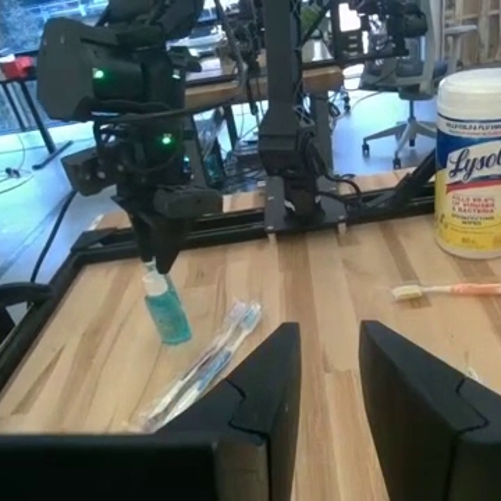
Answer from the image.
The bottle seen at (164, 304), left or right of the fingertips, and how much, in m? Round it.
left 0.15
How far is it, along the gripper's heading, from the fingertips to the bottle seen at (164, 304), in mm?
348
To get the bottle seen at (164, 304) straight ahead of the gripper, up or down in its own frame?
down
